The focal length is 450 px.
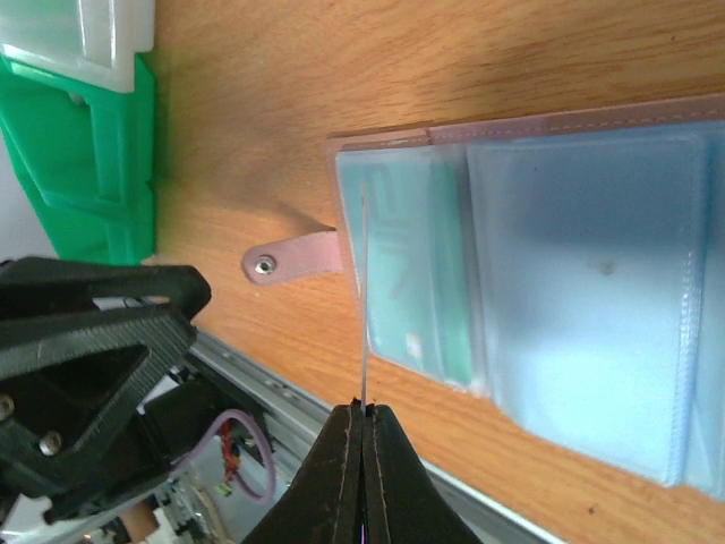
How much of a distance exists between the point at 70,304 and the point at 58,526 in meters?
0.288

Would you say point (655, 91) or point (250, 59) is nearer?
point (655, 91)

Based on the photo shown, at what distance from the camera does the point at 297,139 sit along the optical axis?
0.208m

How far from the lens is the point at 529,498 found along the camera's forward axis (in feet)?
0.587

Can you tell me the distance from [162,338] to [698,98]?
6.28 inches

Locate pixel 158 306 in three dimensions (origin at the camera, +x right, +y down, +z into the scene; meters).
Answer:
(-0.067, 0.013, 0.147)

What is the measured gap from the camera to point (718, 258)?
0.313 ft

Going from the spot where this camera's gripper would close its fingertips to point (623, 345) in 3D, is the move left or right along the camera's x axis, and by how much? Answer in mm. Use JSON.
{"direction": "right", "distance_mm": 68}

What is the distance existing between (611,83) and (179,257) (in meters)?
0.378

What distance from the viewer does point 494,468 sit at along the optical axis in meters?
0.189

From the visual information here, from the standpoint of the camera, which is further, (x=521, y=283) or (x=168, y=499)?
(x=168, y=499)

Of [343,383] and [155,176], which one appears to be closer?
[343,383]

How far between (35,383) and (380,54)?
164mm

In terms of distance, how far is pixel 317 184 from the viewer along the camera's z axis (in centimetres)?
20.9

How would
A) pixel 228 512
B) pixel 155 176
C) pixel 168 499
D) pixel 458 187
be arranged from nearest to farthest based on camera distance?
pixel 458 187 → pixel 155 176 → pixel 228 512 → pixel 168 499

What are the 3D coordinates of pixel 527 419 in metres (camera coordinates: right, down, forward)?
(0.055, 0.050, 0.146)

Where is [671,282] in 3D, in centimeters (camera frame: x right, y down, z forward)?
(7.2, 0.3, 10.2)

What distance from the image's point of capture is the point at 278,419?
36.3cm

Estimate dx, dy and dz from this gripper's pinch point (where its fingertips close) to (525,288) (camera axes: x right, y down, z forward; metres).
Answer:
(0.048, -0.028, 0.036)

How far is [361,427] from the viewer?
0.081m

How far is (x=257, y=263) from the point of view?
219mm

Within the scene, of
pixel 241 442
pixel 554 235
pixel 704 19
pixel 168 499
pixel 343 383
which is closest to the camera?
pixel 704 19

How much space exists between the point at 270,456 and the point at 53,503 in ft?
0.538

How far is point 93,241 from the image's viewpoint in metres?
0.451

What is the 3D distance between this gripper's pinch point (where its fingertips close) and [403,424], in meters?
0.144

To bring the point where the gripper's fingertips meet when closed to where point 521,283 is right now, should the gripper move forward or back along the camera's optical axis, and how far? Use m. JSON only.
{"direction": "forward", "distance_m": 0.036}

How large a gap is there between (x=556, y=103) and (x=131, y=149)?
28.8 centimetres
